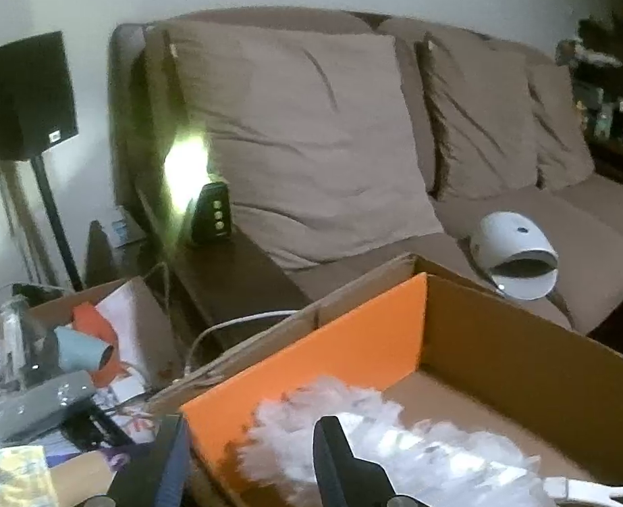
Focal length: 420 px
Using depth, how far is pixel 251,410 from pixel 424,472? Roughly is fine.
about 11 cm
How far back from the lens is pixel 251,410? Roughly is fine.
about 24 cm
What's the range from the camera to pixel 61,303? Roughly is fine.
about 59 cm
Quick sanity check: pixel 113,103 more than 120 cm out from the camera? Reply YES or NO.
NO
Pixel 424,472 and pixel 254,235: which of them is farther from the lens?
pixel 254,235
